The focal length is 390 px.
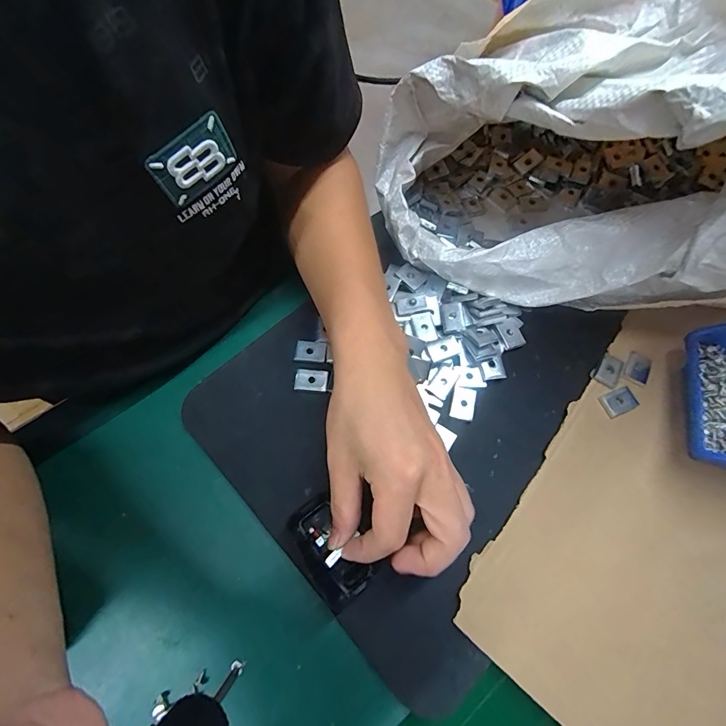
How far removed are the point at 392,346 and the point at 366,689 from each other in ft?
0.754

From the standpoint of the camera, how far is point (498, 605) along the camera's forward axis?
10.66 inches

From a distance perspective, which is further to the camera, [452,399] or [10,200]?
[452,399]

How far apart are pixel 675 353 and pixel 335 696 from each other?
1.304 ft

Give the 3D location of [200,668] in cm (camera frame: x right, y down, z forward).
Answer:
(-11.2, 21.0, 26.7)

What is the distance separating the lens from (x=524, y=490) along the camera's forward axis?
30.4 cm

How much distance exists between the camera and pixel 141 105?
0.567 ft

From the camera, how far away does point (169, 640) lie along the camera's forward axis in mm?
273

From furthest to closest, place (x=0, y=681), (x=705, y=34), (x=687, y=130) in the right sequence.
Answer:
(x=705, y=34)
(x=687, y=130)
(x=0, y=681)

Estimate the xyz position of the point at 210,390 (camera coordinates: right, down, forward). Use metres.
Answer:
(-0.131, 0.024, 0.335)

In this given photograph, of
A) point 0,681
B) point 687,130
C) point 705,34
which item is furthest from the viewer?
point 705,34

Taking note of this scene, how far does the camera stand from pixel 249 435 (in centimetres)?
32.5

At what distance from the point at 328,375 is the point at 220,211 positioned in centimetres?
15.6

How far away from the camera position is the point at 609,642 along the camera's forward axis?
267mm

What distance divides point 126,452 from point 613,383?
1.368ft

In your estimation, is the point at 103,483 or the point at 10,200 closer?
the point at 10,200

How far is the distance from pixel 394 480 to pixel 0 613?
191 millimetres

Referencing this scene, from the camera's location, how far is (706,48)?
24.4 cm

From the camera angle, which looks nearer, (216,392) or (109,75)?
(109,75)

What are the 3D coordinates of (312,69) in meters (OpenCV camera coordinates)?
(-0.029, -0.166, 0.221)

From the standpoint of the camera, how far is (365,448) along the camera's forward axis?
0.732 feet

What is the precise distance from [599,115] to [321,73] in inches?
6.67

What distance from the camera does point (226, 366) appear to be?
343mm
